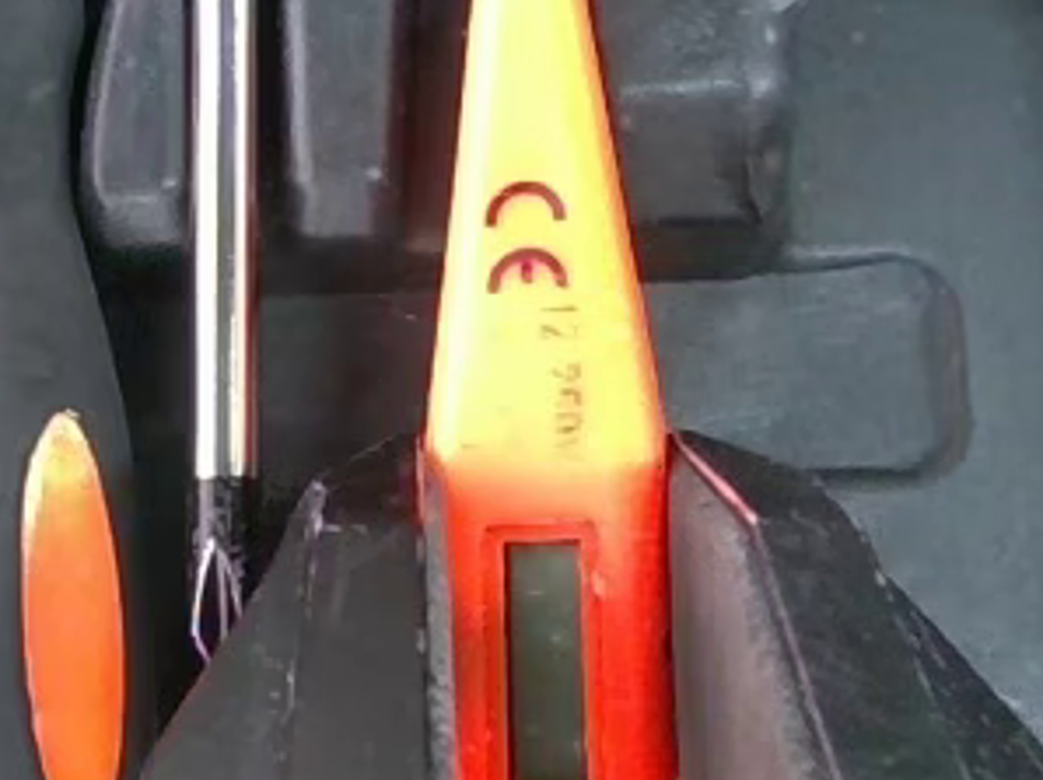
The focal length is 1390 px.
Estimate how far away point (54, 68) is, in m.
0.11
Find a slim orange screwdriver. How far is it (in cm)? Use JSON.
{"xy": [547, 431], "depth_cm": 9.2}
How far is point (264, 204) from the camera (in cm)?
10.9
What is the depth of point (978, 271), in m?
0.12
